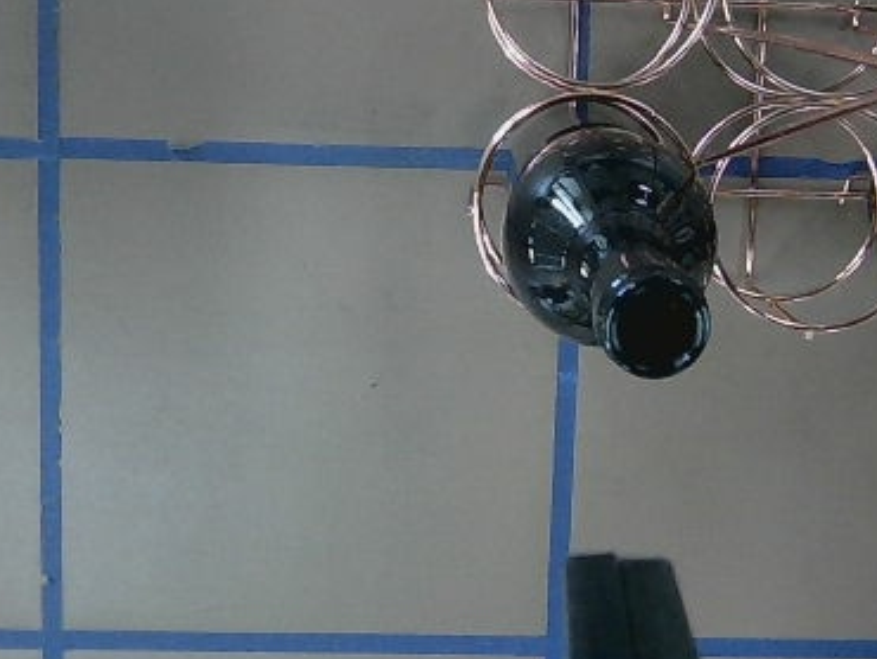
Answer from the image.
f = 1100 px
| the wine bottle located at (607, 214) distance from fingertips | 19.3 centimeters |
